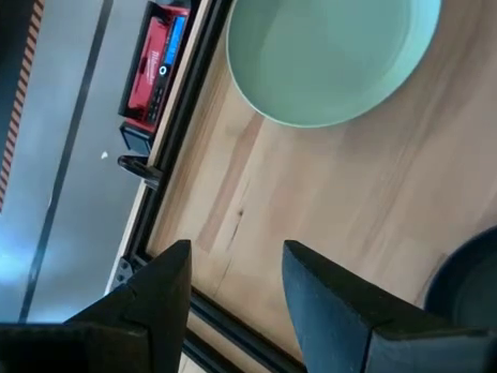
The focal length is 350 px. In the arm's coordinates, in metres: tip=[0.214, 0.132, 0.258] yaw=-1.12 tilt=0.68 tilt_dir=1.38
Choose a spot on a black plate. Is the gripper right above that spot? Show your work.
Black plate: pixel (490, 288)
Going straight down, the gripper lands at: (373, 223)
Offset right in the image ≈ 0.088 m
Offset up in the image ≈ -0.053 m
Image right, in the arm's axes = (cos(yaw), sin(yaw)) = (cos(-1.12), sin(-1.12)) = (0.436, -0.900)
Image up, in the arm's axes = (-sin(yaw), cos(yaw)) = (0.900, 0.436)
Move = offset right × image right + offset up × image up = 0.088 × (0.436, -0.900) + (-0.053) × (0.900, 0.436) = (-0.009, -0.102) m
New position = tip + move = (0.214, 0.132) + (-0.009, -0.102) = (0.205, 0.030) m
Length of the move = √((-0.009)² + (-0.102)²) = 0.102 m
Lined up (within 0.02 m)? 0.102 ≥ 0.02, so no
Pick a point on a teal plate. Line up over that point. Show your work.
Teal plate: pixel (326, 54)
Going straight down, the gripper lands at: (373, 223)
Offset right in the image ≈ -0.040 m
Offset up in the image ≈ 0.174 m
Image right, in the arm's axes = (cos(yaw), sin(yaw)) = (cos(-1.12), sin(-1.12)) = (0.436, -0.900)
Image up, in the arm's axes = (-sin(yaw), cos(yaw)) = (0.900, 0.436)
Move = offset right × image right + offset up × image up = -0.040 × (0.436, -0.900) + 0.174 × (0.900, 0.436) = (0.139, 0.112) m
New position = tip + move = (0.214, 0.132) + (0.139, 0.112) = (0.353, 0.244) m
Length of the move = √(0.139² + 0.112²) = 0.179 m
Lined up to begin with (within 0.02 m)? 0.179 ≥ 0.02, so no
